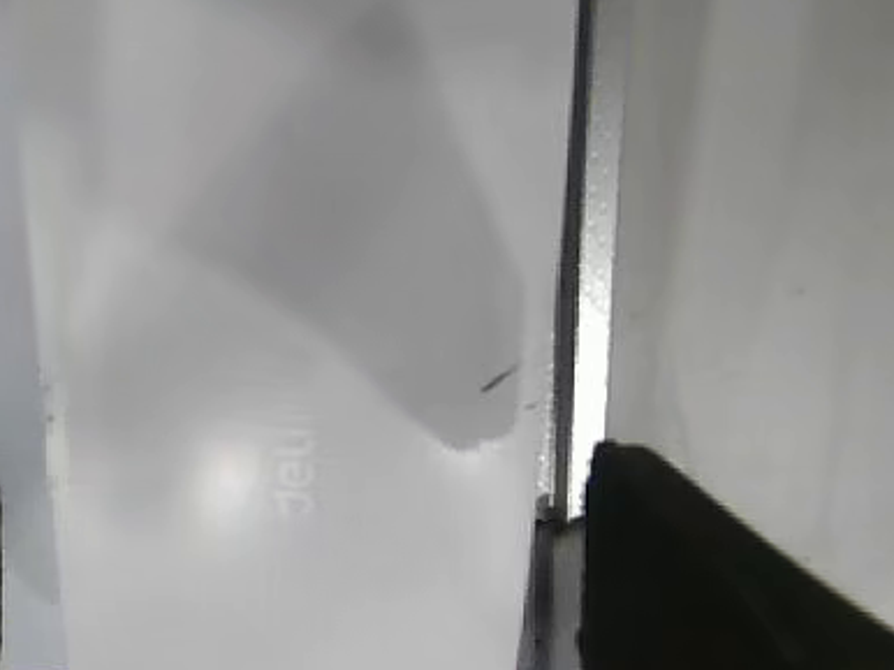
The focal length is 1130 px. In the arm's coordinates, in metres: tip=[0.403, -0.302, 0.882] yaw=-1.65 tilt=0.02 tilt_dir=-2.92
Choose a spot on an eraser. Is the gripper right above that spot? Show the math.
Eraser: pixel (292, 316)
Where the gripper would land: (280, 385)
Offset right in the picture ≈ 0.001 m
Offset up in the picture ≈ 0.009 m
Picture right, in the arm's axes = (cos(yaw), sin(yaw)) = (cos(-1.65), sin(-1.65)) = (-0.079, -0.997)
Picture up, in the arm's axes = (-sin(yaw), cos(yaw)) = (0.997, -0.079)
Move = offset right × picture right + offset up × picture up = 0.001 × (-0.079, -0.997) + 0.009 × (0.997, -0.079) = (0.009, -0.002) m
New position = tip + move = (0.403, -0.302) + (0.009, -0.002) = (0.412, -0.304) m
Length of the move = √(0.009² + (-0.002)²) = 0.009 m
Lined up (within 0.02 m)? 0.009 < 0.02, so yes
